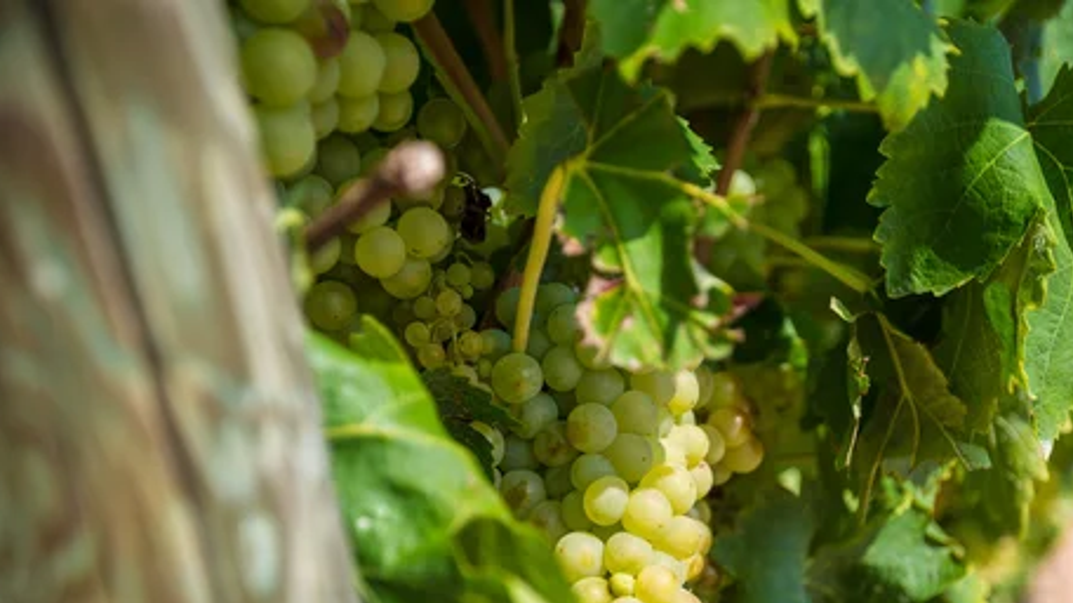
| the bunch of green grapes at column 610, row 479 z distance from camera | 20.9 inches |
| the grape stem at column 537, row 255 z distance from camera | 19.9 inches |
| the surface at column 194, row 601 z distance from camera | 13.0 inches |
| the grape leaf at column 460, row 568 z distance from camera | 15.3 inches |
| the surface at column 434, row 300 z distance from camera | 20.9 inches |
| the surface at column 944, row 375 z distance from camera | 23.1 inches |
